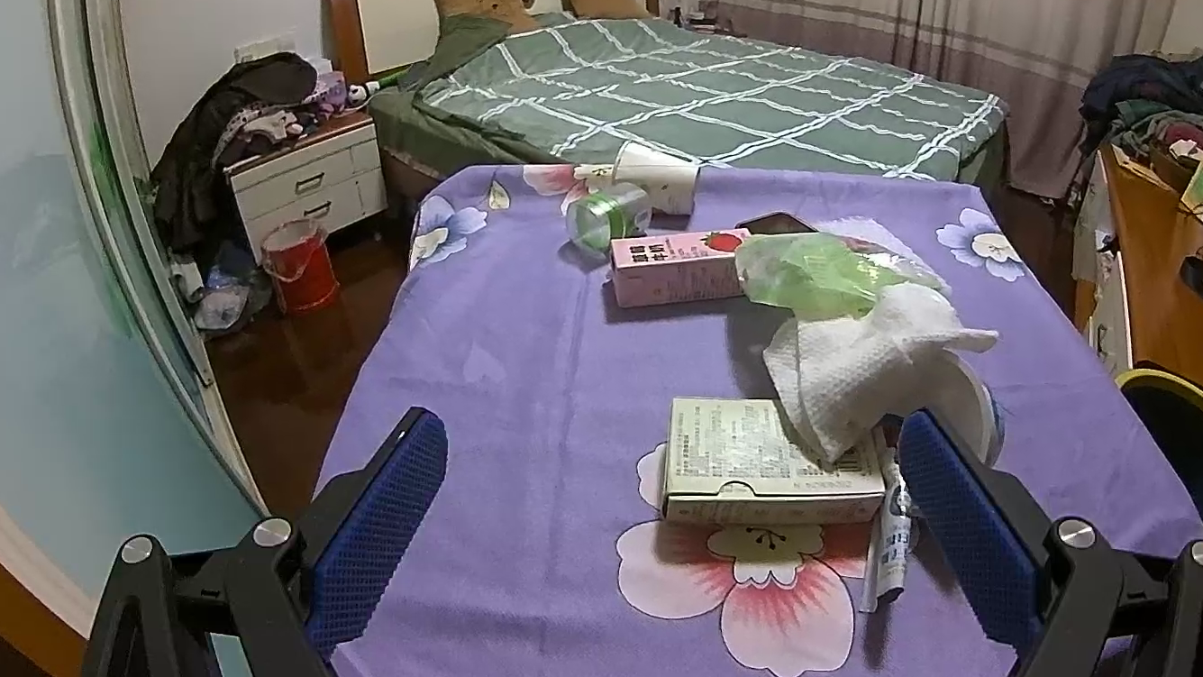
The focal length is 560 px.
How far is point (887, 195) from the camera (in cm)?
61.9
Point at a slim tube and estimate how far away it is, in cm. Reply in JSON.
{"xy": [891, 549], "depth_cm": 24.4}
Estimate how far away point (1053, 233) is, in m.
2.301
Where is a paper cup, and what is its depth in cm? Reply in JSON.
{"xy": [657, 179], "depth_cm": 56.8}
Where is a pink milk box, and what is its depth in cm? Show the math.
Location: (675, 269)
Edges: (679, 233), (686, 303)
Span in the image = sqrt((686 - 679)^2 + (303 - 233)^2) = 70 px
True span ≈ 6.0 cm
Depth = focal length * true span / span in the image = 560 * 6.0 / 70 = 48.0 cm
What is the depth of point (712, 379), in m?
0.384
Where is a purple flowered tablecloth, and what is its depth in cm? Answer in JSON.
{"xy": [508, 355], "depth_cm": 39.9}
